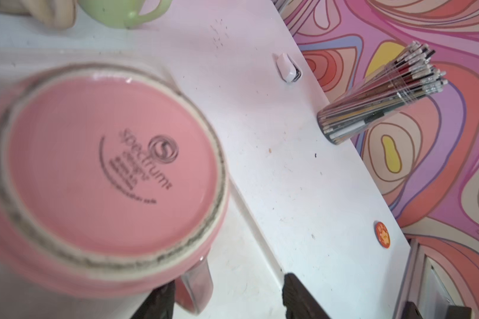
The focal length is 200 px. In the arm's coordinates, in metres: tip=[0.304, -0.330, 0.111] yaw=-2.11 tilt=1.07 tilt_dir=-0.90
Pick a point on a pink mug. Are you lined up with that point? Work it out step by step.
Pink mug: pixel (94, 168)
Spot straight below the gripper: (164, 289)
Offset right in the picture ≈ -0.063 m
Offset up in the picture ≈ 0.033 m
Picture right, in the arm's axes = (cos(yaw), sin(yaw)) = (cos(-2.11), sin(-2.11)) = (-0.513, -0.858)
Picture up, in the arm's axes = (-sin(yaw), cos(yaw)) = (0.858, -0.513)
Move = offset right · picture right + offset up · picture up = -0.063 · (-0.513, -0.858) + 0.033 · (0.858, -0.513) = (0.061, 0.037) m
Target = tip + move = (0.304, -0.330) + (0.061, 0.037) = (0.365, -0.293) m
Distance to move = √(0.061² + 0.037²) = 0.071 m
Lined up (within 0.02 m)? 0.071 ≥ 0.02, so no
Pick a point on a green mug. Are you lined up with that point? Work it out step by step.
Green mug: pixel (116, 14)
Spot straight below the gripper: (164, 289)
Offset right in the picture ≈ -0.097 m
Offset up in the picture ≈ 0.245 m
Picture right, in the arm's axes = (cos(yaw), sin(yaw)) = (cos(-2.11), sin(-2.11)) = (-0.513, -0.858)
Picture up, in the arm's axes = (-sin(yaw), cos(yaw)) = (0.858, -0.513)
Move = offset right · picture right + offset up · picture up = -0.097 · (-0.513, -0.858) + 0.245 · (0.858, -0.513) = (0.260, -0.042) m
Target = tip + move = (0.304, -0.330) + (0.260, -0.042) = (0.564, -0.372) m
Distance to move = √(0.260² + (-0.042)²) = 0.263 m
Lined up (within 0.02 m)? 0.263 ≥ 0.02, so no
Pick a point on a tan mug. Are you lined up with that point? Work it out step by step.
Tan mug: pixel (55, 12)
Spot straight below the gripper: (164, 289)
Offset right in the picture ≈ -0.129 m
Offset up in the picture ≈ 0.184 m
Picture right, in the arm's axes = (cos(yaw), sin(yaw)) = (cos(-2.11), sin(-2.11)) = (-0.513, -0.858)
Picture up, in the arm's axes = (-sin(yaw), cos(yaw)) = (0.858, -0.513)
Move = offset right · picture right + offset up · picture up = -0.129 · (-0.513, -0.858) + 0.184 · (0.858, -0.513) = (0.224, 0.016) m
Target = tip + move = (0.304, -0.330) + (0.224, 0.016) = (0.528, -0.314) m
Distance to move = √(0.224² + 0.016²) = 0.225 m
Lined up (within 0.02 m)? 0.225 ≥ 0.02, so no
